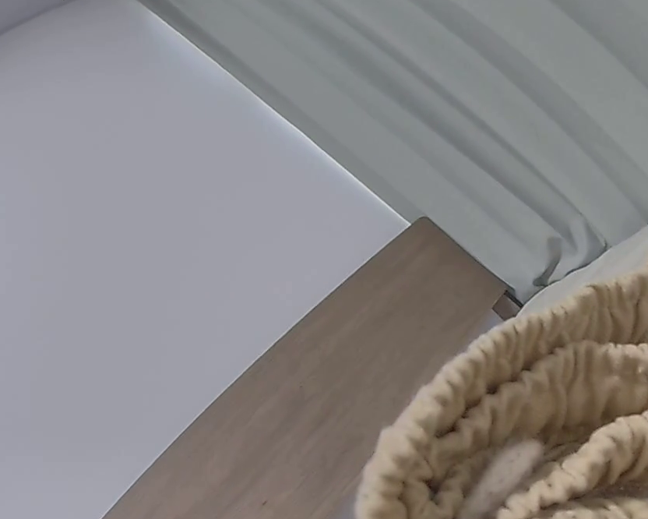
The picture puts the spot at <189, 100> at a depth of 1.581 m.
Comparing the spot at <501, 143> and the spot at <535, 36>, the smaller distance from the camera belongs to the spot at <535, 36>.
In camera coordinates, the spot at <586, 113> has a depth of 0.802 m.
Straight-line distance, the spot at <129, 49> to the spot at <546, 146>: 1.727 m.
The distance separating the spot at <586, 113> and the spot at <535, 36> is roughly 0.218 m.
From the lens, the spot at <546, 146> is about 0.947 m away.
